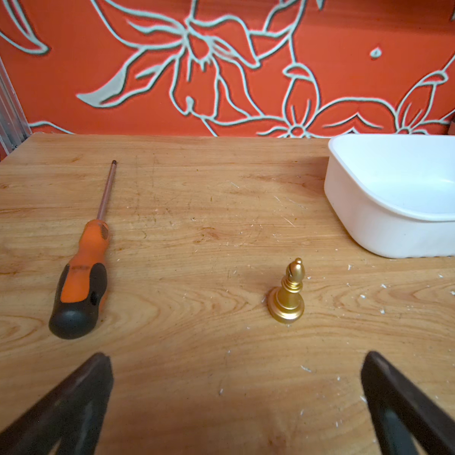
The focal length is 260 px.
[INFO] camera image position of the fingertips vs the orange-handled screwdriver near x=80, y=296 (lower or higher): lower
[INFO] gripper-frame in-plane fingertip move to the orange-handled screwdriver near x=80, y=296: left 11 cm; down 4 cm
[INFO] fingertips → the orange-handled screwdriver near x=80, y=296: 13 cm
